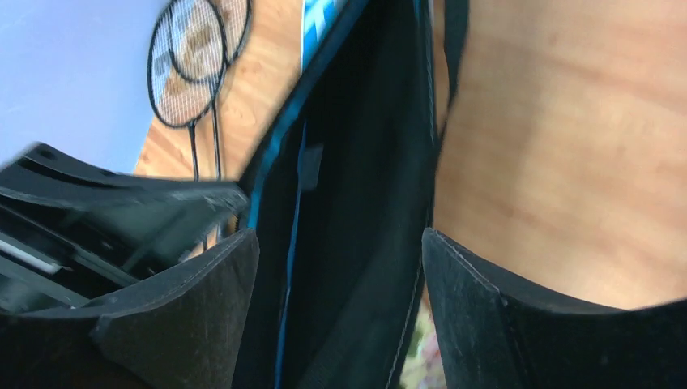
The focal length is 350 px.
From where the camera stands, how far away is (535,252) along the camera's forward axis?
34.0 cm

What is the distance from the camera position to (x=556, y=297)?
74 mm

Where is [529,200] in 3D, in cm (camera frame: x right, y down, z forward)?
(18.9, 0.8, 34.4)

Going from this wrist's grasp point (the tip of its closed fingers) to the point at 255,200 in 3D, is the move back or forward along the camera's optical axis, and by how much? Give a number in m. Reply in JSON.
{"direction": "forward", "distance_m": 0.070}

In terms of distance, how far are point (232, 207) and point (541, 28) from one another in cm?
34.4

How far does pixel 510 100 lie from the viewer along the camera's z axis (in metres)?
0.356

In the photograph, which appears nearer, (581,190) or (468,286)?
(468,286)

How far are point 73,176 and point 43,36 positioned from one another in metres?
0.497

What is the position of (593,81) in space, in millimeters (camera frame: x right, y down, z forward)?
(237, -104, 322)

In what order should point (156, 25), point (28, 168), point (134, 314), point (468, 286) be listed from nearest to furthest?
1. point (134, 314)
2. point (468, 286)
3. point (28, 168)
4. point (156, 25)

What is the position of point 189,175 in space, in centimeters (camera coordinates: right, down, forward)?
(-25.9, -2.9, 59.4)

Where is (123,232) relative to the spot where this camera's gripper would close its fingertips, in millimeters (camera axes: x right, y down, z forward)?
(-120, 6, 52)

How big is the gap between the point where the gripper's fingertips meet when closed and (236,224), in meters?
0.093

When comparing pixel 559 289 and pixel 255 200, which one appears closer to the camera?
pixel 255 200

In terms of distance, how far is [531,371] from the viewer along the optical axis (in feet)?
0.208

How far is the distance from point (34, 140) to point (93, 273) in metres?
0.554

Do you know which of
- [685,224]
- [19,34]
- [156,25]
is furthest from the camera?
[156,25]

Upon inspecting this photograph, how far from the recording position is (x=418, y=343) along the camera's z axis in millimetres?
388

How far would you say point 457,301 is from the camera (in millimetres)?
99

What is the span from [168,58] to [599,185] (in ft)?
2.194

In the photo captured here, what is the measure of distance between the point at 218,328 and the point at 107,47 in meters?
0.674

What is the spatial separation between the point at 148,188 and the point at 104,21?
53.6 centimetres

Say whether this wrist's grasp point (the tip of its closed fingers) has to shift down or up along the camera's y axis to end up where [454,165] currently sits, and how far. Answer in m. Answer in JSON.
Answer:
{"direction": "up", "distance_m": 0.047}

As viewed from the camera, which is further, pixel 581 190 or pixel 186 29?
pixel 186 29

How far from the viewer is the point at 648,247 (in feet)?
0.980

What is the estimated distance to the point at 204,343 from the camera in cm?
9.0

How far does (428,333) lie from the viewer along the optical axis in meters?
0.384
